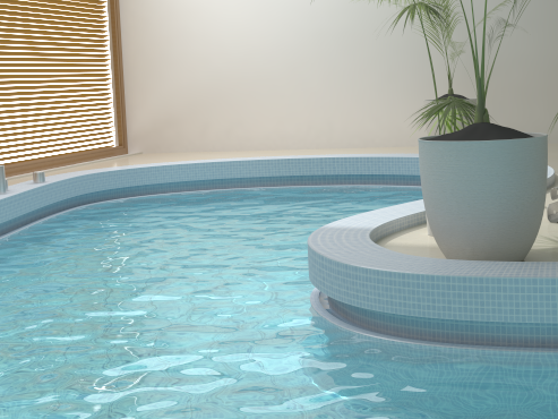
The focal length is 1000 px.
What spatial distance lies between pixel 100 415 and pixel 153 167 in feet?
25.0

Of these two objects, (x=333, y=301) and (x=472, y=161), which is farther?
(x=333, y=301)

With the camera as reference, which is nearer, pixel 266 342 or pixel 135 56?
pixel 266 342

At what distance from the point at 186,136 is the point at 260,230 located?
6.34 metres

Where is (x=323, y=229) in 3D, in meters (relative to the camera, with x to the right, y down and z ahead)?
(0.27, 0.12, 6.02)

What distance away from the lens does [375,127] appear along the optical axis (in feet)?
44.9

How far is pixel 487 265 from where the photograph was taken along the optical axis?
466 centimetres

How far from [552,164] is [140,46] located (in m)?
6.75

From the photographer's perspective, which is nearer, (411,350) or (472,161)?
(411,350)

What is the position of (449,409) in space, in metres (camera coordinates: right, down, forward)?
(0.63, 0.74, 3.73)

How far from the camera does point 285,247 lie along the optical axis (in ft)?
24.5

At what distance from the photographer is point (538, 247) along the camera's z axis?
551 centimetres

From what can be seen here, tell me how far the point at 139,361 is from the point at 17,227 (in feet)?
16.5

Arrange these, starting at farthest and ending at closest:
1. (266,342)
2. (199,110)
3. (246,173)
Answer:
(199,110)
(246,173)
(266,342)

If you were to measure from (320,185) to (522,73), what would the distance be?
3.40m

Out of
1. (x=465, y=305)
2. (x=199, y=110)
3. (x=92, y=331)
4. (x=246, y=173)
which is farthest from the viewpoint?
(x=199, y=110)

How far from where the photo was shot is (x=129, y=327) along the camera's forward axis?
5.24m

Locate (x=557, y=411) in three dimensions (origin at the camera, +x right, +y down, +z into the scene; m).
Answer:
(1.01, 0.73, 3.64)

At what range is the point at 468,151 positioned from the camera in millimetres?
4850

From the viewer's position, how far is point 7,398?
416 cm

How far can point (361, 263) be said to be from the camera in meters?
4.87

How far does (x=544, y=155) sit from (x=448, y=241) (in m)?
0.65

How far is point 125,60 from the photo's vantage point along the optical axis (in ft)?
47.9
